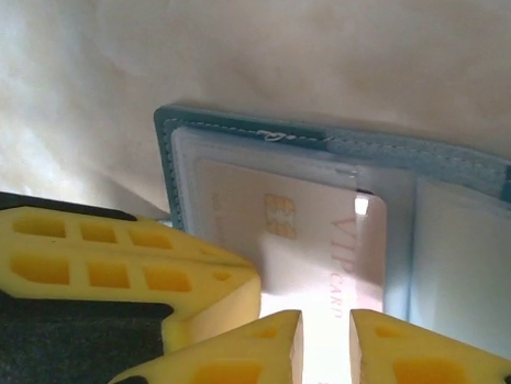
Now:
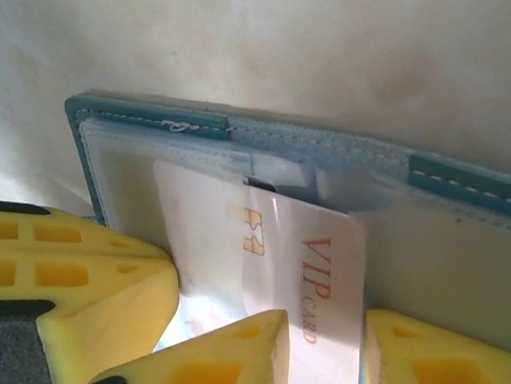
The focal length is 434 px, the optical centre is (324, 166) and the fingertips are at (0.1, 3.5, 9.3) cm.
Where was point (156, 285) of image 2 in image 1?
[248, 292]
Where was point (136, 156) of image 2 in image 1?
[229, 162]
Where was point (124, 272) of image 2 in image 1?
[221, 279]
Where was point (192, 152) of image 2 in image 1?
[286, 160]
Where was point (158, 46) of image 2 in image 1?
[262, 63]
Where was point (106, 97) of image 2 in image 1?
[200, 108]
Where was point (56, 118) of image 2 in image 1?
[140, 124]
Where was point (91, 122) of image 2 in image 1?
[182, 131]
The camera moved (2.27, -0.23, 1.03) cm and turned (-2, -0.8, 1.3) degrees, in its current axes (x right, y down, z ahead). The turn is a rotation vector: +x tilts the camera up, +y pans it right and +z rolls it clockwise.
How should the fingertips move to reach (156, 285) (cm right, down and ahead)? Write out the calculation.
Same point in image 1: (248, 292)
Lens distortion: small
With the camera's turn undone = (248, 292) rotated by (2, 0.8, -1.3) degrees = (258, 277)
Shift in x = 258 − 156 = 102 px
Pixels from centre = 258 − 324 = -66 px
Depth = (focal length × move right − pixels from centre × move ahead) / shift = (434 × 2.27 − (-66) × 1.03) / 102 = (985.18 − (-67.98)) / 102 = 1053.16 / 102 = 10.3 cm
Right of the camera = (x − centre x) × depth / focal length = (156 − 324) × 10.3 / 434 = -4.0 cm
Down from the camera = (y − centre y) × depth / focal length = (285 − 166) × 10.3 / 434 = 2.8 cm
Offset = (right, down, depth) − fingertips = (-4.0, 2.8, 10.3) − (0.1, 3.5, 9.3) = (-4.1, -0.7, 1.0) cm
Between the fingers? maybe
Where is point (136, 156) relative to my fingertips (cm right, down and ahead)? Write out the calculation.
Same point in image 1: (229, 162)
Lens distortion: small
With the camera's turn undone = (229, 162) rotated by (2, 0.8, -1.3) degrees = (235, 149)
Shift in x = 235 − 136 = 99 px
Pixels from centre = 235 − 324 = -89 px
Depth = (focal length × move right − pixels from centre × move ahead) / shift = (434 × 2.27 − (-89) × 1.03) / 99 = (985.18 − (-91.67)) / 99 = 1076.85 / 99 = 10.9 cm
Right of the camera = (x − centre x) × depth / focal length = (136 − 324) × 10.9 / 434 = -4.7 cm
Down from the camera = (y − centre y) × depth / focal length = (156 − 166) × 10.9 / 434 = -0.3 cm
Offset = (right, down, depth) − fingertips = (-4.7, -0.3, 10.9) − (0.1, 3.5, 9.3) = (-4.8, -3.8, 1.6) cm
Between the fingers? no
